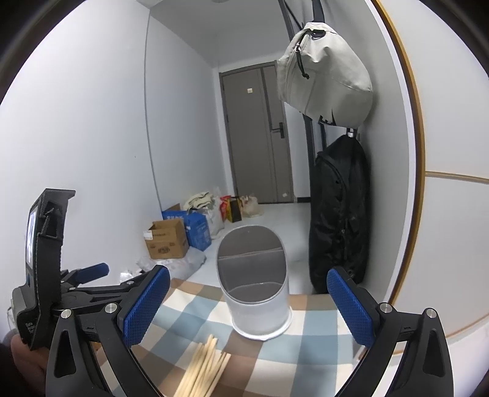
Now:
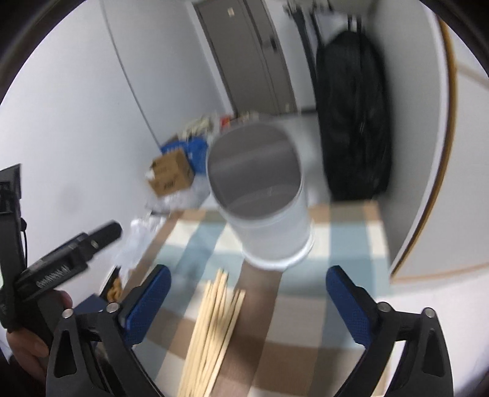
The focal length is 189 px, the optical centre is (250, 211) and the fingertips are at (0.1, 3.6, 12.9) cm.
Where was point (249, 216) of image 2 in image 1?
[242, 300]
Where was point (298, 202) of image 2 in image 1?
[282, 292]
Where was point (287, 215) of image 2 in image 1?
[272, 300]
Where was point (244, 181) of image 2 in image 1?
[243, 271]
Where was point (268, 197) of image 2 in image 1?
[260, 286]
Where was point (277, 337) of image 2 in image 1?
[255, 389]
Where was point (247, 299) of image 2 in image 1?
[231, 360]
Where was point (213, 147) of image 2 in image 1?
[222, 242]
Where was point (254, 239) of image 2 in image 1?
[243, 316]
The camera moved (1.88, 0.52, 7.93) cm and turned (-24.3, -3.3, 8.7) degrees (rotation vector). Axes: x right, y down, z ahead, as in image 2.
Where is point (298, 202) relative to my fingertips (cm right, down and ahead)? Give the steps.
Same point in image 1: (282, 292)
Lens distortion: small
With the camera's turn undone = (282, 292) rotated by (24.3, 3.3, -8.7) degrees = (296, 202)
Shift in x = 296 - 298 = -2 px, too small to triangulate
Depth ≈ 19.5 cm
Right of the camera ≈ 5.1 cm
Down from the camera ≈ -1.0 cm
Offset = (right, down, depth) - fingertips = (5.1, -1.0, 19.5) - (0.1, 3.6, 12.9) = (5.0, -4.6, 6.6) cm
If I closed now, would that point be between the fingertips? no
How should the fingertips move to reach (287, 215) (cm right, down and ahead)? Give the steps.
Same point in image 1: (272, 300)
Lens distortion: small
With the camera's turn undone = (272, 300) rotated by (24.3, 3.3, -8.7) degrees = (287, 210)
Shift in y = 210 - 215 = -5 px, too small to triangulate
Depth ≈ 19.3 cm
Right of the camera = (x - centre x) × depth / focal length = (287 - 250) × 19.3 / 189 = 3.8 cm
Down from the camera = (y - centre y) × depth / focal length = (215 - 211) × 19.3 / 189 = 0.4 cm
Offset = (right, down, depth) - fingertips = (3.8, 0.4, 19.3) - (0.1, 3.6, 12.9) = (3.7, -3.2, 6.4) cm
If I closed now, would that point be between the fingertips? no
